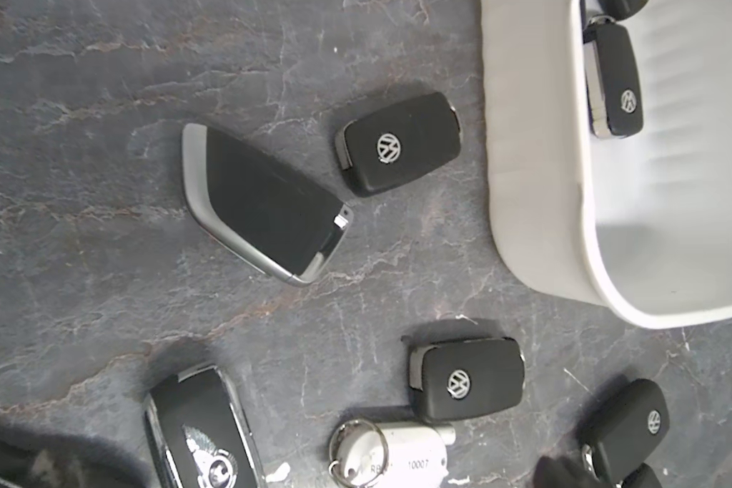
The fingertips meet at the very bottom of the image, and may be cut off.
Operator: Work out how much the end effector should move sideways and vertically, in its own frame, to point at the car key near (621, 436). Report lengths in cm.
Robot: right by 17.6 cm / down by 14.1 cm
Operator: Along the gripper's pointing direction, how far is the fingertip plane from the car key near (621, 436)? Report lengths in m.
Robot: 0.123 m
